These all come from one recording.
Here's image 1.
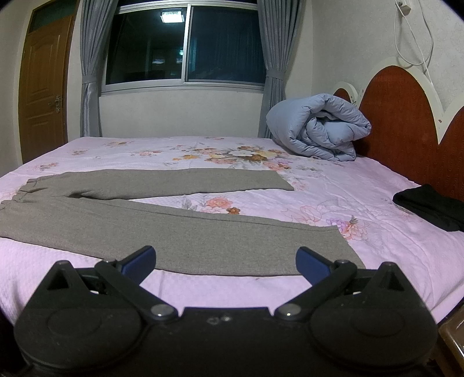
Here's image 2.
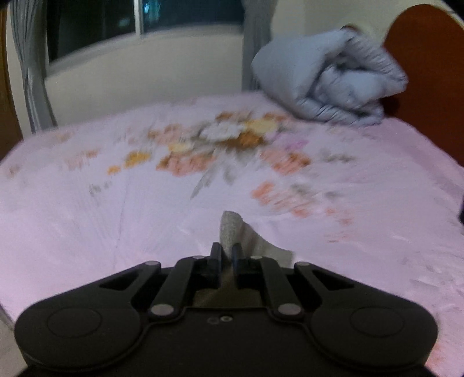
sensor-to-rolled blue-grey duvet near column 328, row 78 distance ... 53 cm.
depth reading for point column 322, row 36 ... 46 cm.
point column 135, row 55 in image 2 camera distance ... 114 cm.
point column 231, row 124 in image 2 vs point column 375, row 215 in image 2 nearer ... Point column 375, row 215 in image 2.
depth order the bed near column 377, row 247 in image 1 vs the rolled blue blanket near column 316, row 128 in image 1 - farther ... The rolled blue blanket.
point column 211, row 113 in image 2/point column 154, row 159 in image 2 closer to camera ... Point column 154, row 159 in image 2.
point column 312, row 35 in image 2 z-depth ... 49 cm.
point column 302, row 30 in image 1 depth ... 152 cm.
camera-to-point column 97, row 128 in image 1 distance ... 166 cm.
